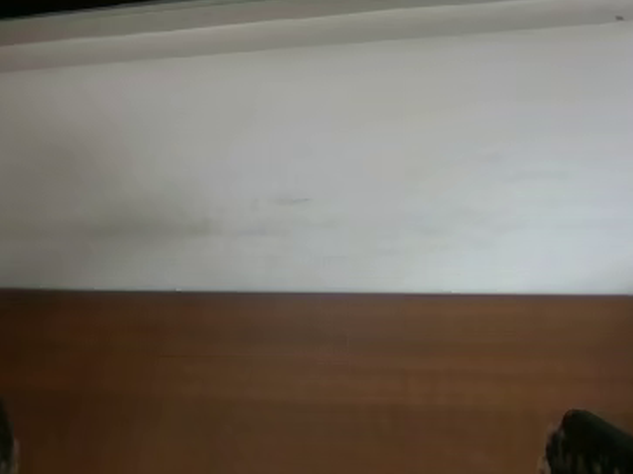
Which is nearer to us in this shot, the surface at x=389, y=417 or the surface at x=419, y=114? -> The surface at x=419, y=114.
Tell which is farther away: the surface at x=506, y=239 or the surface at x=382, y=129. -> Looks like the surface at x=506, y=239.
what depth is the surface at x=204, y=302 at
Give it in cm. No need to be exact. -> Roughly 77 centimetres from the viewpoint.
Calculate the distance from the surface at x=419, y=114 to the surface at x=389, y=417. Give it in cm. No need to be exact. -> Looks like 33 centimetres.
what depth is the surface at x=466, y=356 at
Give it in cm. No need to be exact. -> Somewhere near 67 centimetres.
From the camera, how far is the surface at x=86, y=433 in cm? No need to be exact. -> 67 centimetres from the camera.
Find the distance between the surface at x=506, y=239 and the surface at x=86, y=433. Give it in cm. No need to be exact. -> About 54 centimetres.
